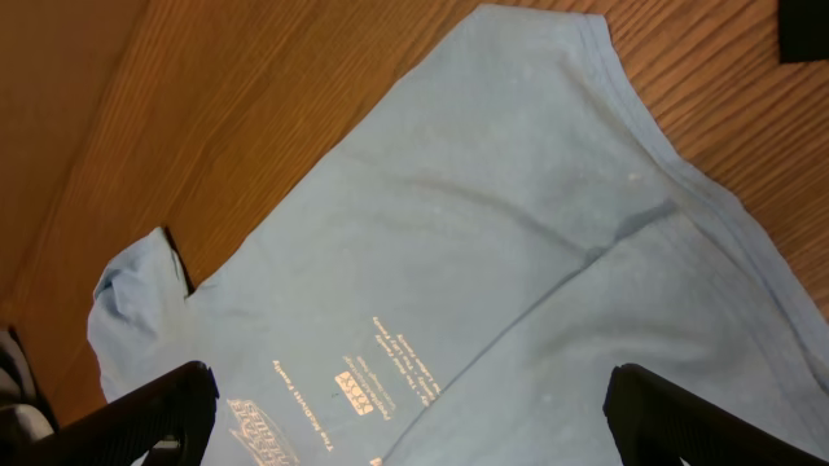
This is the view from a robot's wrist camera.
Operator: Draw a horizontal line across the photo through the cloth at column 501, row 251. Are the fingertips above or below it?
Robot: below
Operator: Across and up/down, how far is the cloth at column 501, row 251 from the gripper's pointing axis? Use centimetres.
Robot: 6.3 centimeters to the right, 6.5 centimeters down
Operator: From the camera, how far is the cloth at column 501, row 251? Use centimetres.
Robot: 29.7 centimeters
